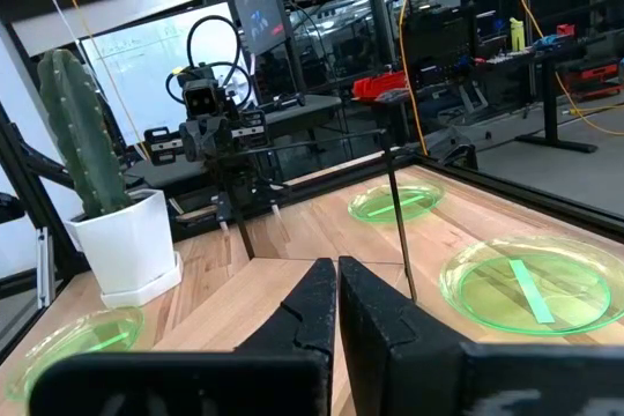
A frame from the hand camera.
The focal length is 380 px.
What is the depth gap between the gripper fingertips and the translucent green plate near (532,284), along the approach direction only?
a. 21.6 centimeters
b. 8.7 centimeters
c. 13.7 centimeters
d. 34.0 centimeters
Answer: a
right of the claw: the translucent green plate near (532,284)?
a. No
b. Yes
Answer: b
